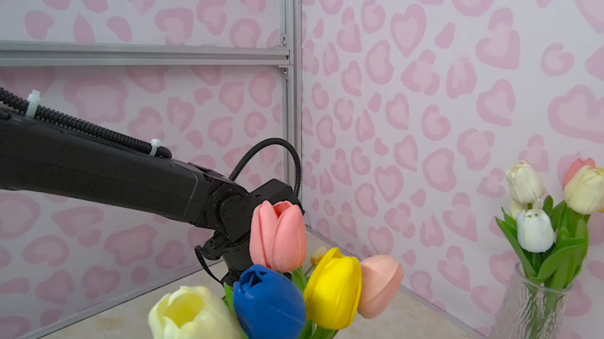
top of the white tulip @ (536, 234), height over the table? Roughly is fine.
29 centimetres.
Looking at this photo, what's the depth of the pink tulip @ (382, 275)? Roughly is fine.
23 centimetres.
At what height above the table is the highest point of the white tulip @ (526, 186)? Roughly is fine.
32 centimetres.
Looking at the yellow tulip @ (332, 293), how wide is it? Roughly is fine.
3 centimetres.
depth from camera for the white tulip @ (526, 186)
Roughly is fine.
36 centimetres.
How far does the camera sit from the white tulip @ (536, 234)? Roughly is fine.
34 centimetres.
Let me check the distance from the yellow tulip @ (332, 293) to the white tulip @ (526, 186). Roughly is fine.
26 centimetres.
